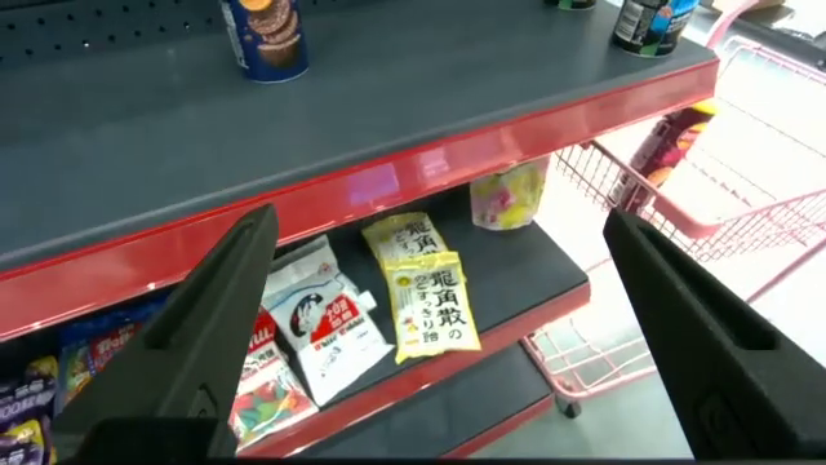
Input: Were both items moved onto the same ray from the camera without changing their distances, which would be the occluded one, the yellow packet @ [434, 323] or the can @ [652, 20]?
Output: The yellow packet.
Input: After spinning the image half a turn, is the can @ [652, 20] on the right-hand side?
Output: No.
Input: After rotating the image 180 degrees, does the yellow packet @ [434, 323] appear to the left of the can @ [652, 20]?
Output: No.
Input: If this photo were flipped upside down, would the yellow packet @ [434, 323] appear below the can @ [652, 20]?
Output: No.
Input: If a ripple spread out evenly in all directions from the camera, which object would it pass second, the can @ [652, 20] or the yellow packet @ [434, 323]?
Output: The yellow packet.
